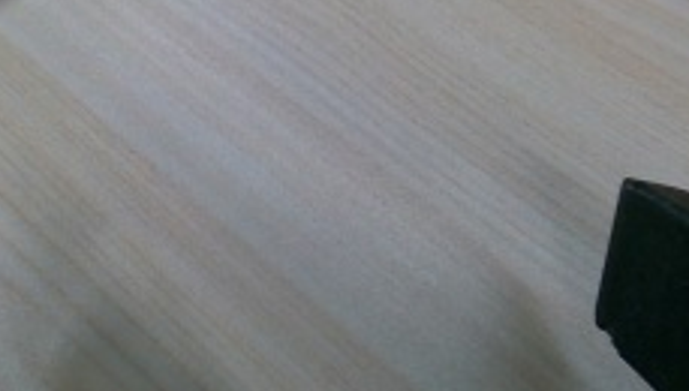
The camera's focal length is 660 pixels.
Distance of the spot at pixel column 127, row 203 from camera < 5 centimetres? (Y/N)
N.

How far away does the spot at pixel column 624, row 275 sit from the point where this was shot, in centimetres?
Roughly 9.0 centimetres from the viewpoint.

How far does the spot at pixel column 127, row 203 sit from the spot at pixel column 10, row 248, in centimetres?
My estimate is 2.2 centimetres.

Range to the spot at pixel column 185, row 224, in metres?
It's 0.116 metres away.

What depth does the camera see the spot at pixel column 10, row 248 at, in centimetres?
The depth is 11.0 centimetres.

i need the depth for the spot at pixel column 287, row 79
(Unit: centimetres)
The camera is 12.9 centimetres from the spot at pixel column 287, row 79.

